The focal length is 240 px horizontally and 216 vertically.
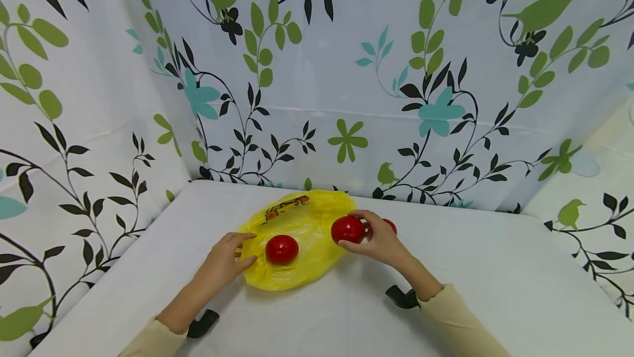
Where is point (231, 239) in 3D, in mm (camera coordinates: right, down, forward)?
(-164, 123, 435)

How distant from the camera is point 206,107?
0.573 meters

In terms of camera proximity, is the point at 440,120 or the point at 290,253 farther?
the point at 440,120

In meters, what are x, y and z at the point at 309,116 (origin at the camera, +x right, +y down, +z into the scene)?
(-0.029, -0.164, 0.576)

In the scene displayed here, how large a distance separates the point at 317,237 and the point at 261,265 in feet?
0.474

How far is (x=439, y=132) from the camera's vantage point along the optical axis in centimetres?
58.5

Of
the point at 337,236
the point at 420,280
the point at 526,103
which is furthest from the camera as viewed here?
the point at 526,103

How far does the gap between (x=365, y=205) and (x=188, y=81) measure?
0.586 meters

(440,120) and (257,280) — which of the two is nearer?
(257,280)

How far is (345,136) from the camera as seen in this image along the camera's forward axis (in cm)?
60.8

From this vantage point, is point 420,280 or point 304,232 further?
point 304,232

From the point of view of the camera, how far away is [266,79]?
0.525m

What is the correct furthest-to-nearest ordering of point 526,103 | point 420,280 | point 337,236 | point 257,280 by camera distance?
point 526,103, point 337,236, point 257,280, point 420,280

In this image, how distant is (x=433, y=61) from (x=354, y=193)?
1.337 ft

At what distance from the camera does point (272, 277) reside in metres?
0.467

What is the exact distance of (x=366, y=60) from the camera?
49.3cm

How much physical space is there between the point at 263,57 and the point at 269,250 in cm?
44.1

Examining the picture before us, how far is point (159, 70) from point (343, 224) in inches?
22.43

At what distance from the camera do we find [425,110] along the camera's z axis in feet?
1.813

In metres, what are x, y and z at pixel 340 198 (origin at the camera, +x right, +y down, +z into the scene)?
(0.049, 0.056, 0.596)

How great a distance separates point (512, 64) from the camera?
1.567 ft

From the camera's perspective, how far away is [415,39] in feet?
1.521

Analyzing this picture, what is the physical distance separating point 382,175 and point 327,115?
244 mm
